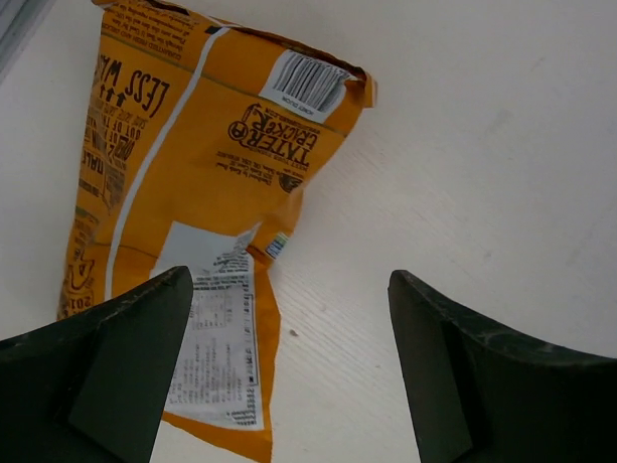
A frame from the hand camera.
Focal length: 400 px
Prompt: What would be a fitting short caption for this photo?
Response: Crumpled snack bag near a gripper

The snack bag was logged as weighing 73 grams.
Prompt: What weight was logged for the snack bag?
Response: 73 grams

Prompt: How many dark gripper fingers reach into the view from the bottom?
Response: Two dark gripper fingers reach into the view.

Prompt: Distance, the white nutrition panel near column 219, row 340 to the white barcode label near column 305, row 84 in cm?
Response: 14.8 cm

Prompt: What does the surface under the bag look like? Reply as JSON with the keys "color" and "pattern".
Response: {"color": "light grey", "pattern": "plain"}

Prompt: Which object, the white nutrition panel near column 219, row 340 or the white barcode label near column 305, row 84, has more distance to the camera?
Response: The white nutrition panel

